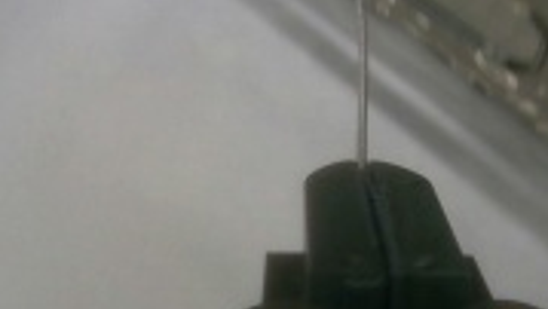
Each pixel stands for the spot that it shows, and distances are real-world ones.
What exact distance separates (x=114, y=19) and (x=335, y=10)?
0.248ft

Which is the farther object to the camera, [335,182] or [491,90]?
[491,90]

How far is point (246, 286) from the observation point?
0.650 ft

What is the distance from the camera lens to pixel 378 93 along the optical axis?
207 millimetres

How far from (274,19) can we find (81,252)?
97 millimetres

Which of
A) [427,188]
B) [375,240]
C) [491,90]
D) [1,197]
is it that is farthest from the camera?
[1,197]

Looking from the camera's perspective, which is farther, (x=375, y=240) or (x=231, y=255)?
(x=231, y=255)

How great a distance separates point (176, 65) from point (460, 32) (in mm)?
95

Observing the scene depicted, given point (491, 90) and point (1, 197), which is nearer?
point (491, 90)

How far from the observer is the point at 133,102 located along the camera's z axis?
222 mm

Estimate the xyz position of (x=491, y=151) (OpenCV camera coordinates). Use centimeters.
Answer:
(6.5, -0.1, 19.5)

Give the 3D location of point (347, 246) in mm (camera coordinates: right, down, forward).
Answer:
(10, 12, 86)

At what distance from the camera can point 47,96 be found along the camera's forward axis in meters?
0.228

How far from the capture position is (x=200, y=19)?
22.5cm

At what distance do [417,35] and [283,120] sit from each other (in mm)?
49

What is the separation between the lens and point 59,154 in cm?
22.1

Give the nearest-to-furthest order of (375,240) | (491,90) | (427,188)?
(375,240) → (427,188) → (491,90)

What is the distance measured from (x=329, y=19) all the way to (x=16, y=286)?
0.428 ft

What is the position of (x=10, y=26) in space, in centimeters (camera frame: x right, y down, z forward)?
(-9.2, -4.5, 23.8)

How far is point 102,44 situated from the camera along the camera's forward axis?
0.230 metres

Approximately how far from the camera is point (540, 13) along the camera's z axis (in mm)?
135

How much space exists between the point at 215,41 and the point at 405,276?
0.156 m

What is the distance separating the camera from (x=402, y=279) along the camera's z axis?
0.258 feet
